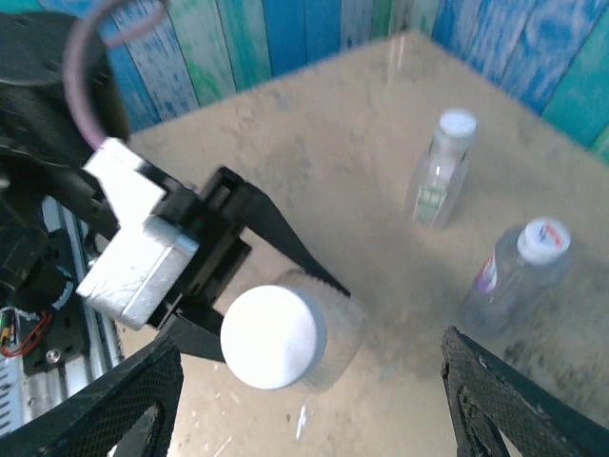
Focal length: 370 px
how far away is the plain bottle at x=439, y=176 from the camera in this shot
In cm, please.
From the viewpoint of this photo, the plain bottle at x=439, y=176 is 42.3 centimeters away.
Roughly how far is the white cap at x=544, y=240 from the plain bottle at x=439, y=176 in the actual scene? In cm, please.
The straight-line distance between the white cap at x=544, y=240 and the plain bottle at x=439, y=176 is 16.2 centimeters.
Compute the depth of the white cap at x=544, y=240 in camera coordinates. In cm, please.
The white cap at x=544, y=240 lies at roughly 27.9 centimeters from the camera.
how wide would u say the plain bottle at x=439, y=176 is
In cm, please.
The plain bottle at x=439, y=176 has a width of 5.2 centimeters.
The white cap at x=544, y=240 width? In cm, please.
The true width of the white cap at x=544, y=240 is 3.8 centimeters.
